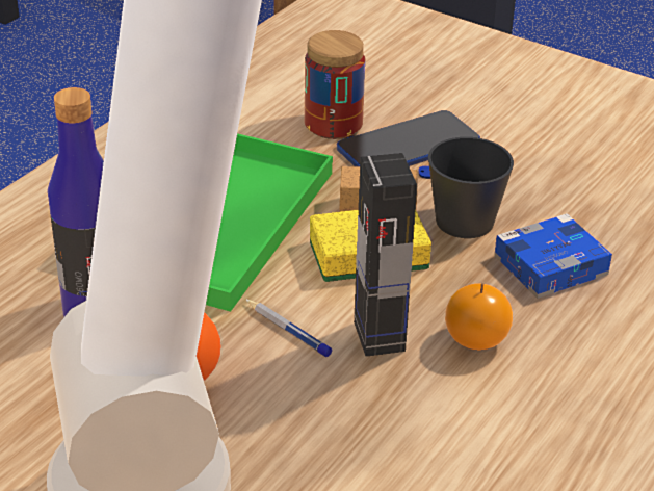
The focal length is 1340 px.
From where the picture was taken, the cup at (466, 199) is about 1.33 metres away.
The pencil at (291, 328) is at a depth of 1.24 metres.
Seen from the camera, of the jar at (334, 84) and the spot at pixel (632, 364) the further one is the jar at (334, 84).
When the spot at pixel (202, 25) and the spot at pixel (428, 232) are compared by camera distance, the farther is the spot at pixel (428, 232).
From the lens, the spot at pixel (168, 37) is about 0.81 metres away.
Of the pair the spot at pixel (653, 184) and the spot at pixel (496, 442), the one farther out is the spot at pixel (653, 184).
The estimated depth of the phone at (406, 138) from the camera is 1.51 metres.
